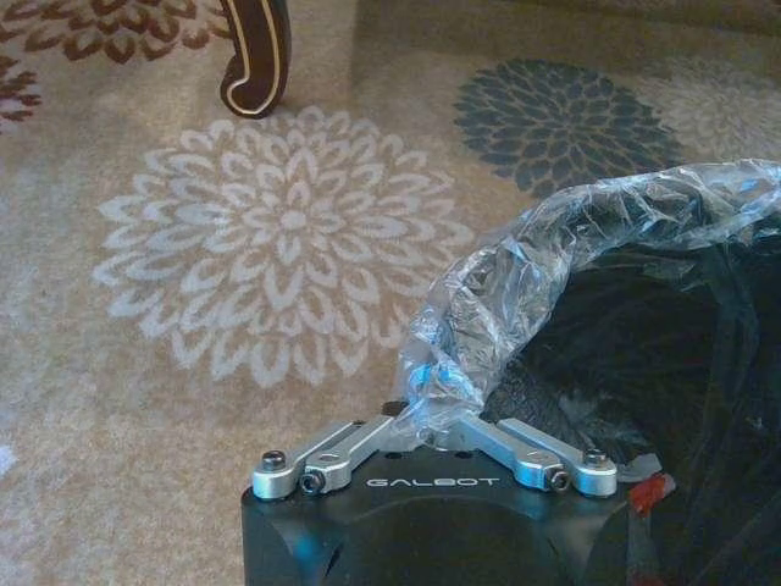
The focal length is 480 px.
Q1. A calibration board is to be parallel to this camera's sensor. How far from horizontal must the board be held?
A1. 33 degrees

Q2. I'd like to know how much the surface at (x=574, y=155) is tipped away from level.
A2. 0 degrees

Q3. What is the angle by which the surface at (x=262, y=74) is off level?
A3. 89 degrees

